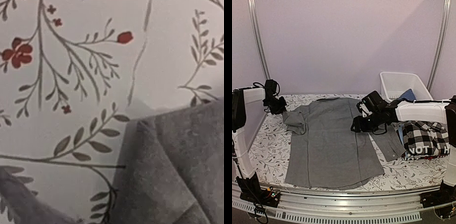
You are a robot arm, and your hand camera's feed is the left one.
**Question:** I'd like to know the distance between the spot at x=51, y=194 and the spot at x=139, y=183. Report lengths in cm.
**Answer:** 4.0 cm

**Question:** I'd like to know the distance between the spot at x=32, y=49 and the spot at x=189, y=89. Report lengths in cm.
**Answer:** 8.0 cm

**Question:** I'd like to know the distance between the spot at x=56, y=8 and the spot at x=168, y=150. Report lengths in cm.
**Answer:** 8.4 cm

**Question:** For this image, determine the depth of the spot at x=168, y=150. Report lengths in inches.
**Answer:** 6.2 in

